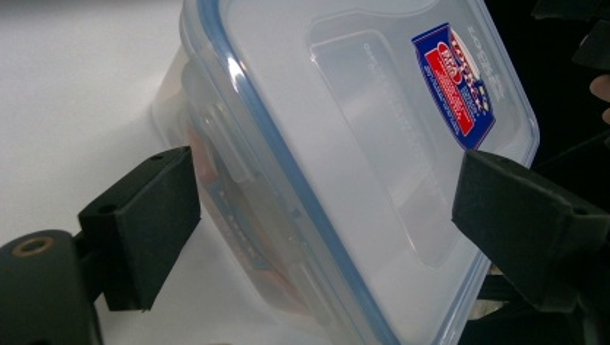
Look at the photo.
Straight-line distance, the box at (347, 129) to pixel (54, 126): 10 cm.
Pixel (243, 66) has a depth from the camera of 7 cm.
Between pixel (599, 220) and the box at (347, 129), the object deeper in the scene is the box at (347, 129).
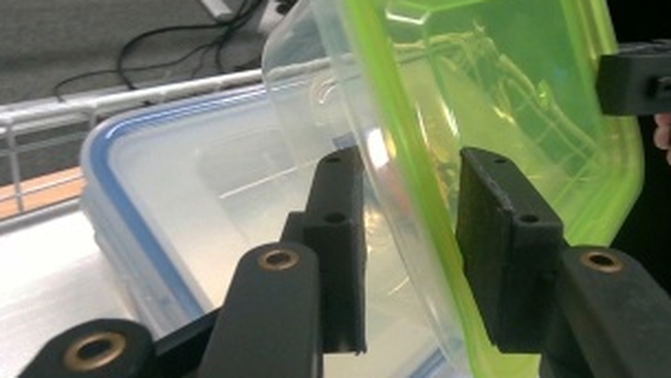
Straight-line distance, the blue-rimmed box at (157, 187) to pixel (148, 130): 2 cm.
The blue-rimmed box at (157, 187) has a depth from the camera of 15 cm.
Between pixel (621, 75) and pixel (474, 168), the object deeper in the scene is pixel (621, 75).
